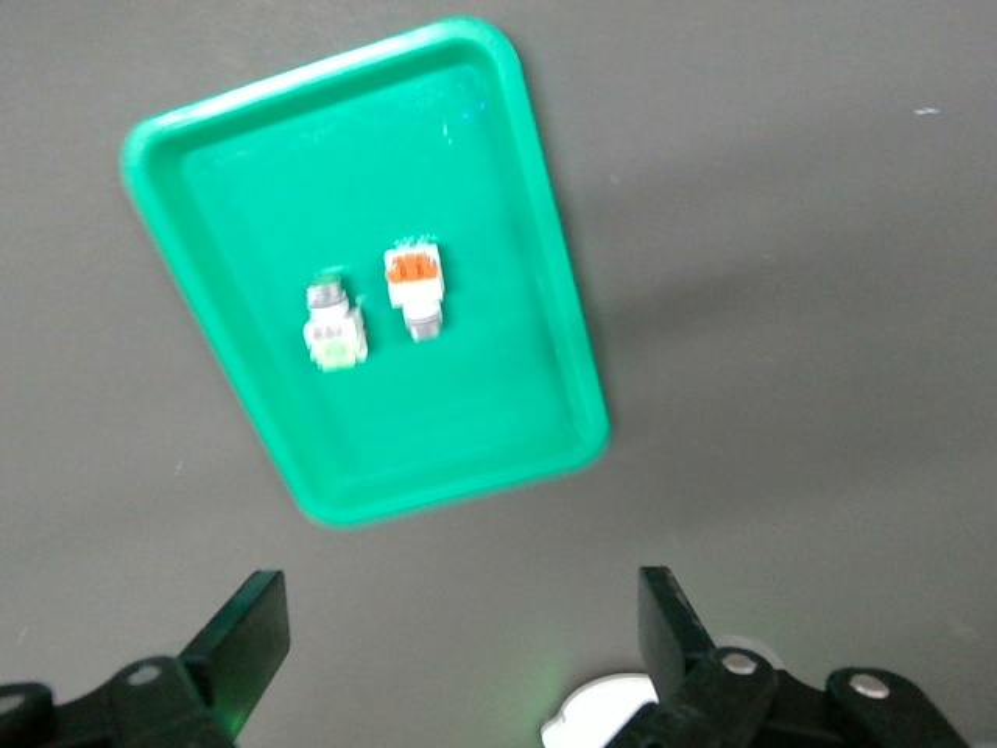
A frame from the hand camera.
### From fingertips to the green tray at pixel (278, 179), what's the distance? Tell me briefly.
The straight-line distance between the gripper tips and the green tray at pixel (278, 179) is 350mm.

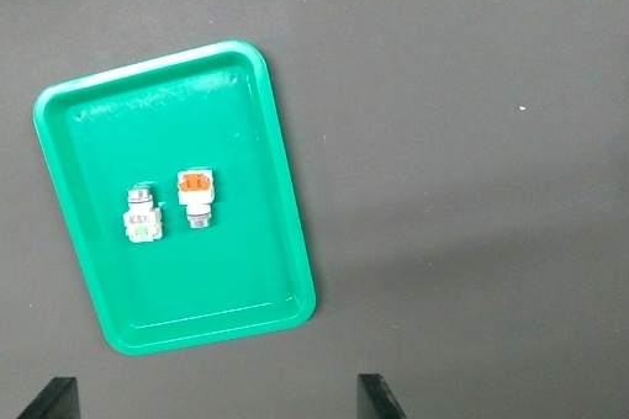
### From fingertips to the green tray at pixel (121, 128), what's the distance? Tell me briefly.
The straight-line distance between the gripper tips and the green tray at pixel (121, 128) is 443mm.

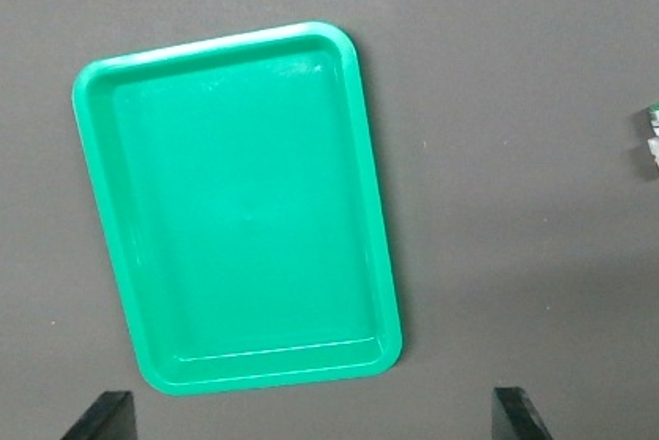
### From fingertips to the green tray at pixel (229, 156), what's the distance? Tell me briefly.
The straight-line distance between the gripper tips and the green tray at pixel (229, 156) is 439mm.

